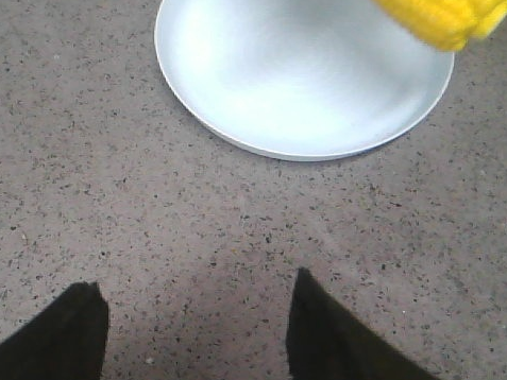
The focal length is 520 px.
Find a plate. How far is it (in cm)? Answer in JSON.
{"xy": [293, 67], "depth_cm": 33.6}
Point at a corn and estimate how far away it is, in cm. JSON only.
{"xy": [446, 7], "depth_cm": 23.0}
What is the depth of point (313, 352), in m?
0.107
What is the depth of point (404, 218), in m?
0.289
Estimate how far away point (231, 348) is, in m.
0.260
